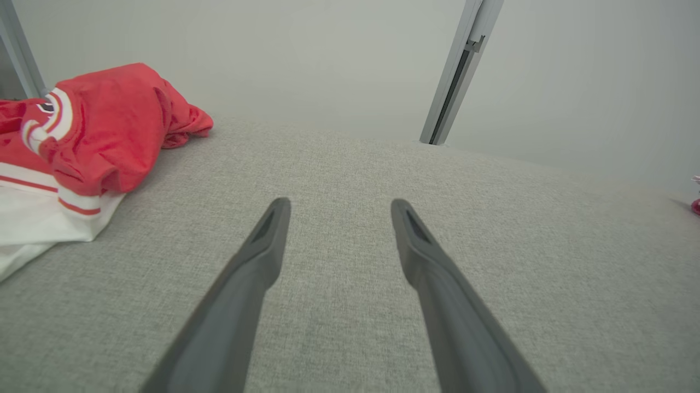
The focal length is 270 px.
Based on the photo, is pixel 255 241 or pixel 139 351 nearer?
pixel 255 241

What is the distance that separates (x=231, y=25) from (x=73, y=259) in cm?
57.0

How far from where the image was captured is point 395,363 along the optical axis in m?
0.14

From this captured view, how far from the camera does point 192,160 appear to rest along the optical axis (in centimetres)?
26.7

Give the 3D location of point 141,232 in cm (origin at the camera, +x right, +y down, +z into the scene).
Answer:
(-14.9, 3.1, 18.7)

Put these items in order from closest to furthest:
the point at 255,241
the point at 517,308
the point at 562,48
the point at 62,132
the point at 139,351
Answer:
the point at 255,241 → the point at 139,351 → the point at 517,308 → the point at 62,132 → the point at 562,48

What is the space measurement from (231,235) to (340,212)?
0.09 meters

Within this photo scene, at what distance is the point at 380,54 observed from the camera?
1.927ft

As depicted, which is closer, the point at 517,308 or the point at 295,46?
the point at 517,308

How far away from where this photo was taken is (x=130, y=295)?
0.15 meters

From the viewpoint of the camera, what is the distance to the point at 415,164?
1.068 feet

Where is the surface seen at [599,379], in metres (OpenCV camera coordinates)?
(0.148, 0.114, 0.148)

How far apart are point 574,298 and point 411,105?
0.54 metres

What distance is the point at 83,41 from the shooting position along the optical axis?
0.58 metres

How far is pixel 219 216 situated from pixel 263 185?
1.98 inches

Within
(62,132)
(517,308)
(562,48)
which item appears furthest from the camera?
(562,48)

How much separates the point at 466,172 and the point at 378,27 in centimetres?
40.4

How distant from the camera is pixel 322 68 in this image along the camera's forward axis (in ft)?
2.00

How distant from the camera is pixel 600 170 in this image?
729mm

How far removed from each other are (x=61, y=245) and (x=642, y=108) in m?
1.06

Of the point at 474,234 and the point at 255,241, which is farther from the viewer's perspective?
the point at 474,234

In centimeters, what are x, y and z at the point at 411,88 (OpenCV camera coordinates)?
(14.7, -23.7, 62.9)

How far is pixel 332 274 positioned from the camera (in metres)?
0.18
